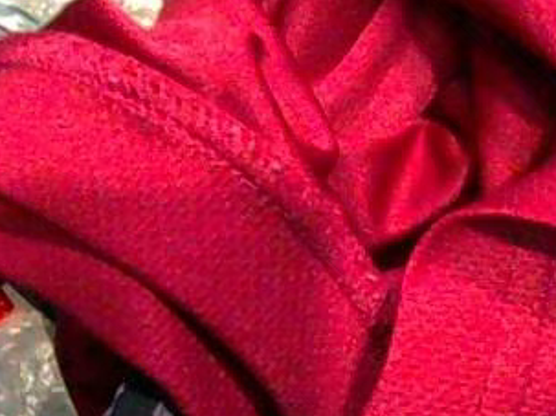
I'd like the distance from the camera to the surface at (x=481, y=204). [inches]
About 3.6 in.
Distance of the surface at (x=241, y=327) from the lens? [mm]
About 84 mm.
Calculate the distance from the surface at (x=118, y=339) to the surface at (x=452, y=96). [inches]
About 3.0 in.
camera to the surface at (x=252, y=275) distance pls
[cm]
About 8.5 cm.
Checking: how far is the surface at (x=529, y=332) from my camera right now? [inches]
About 3.6 in.
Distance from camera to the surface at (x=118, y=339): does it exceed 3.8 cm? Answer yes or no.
Yes.
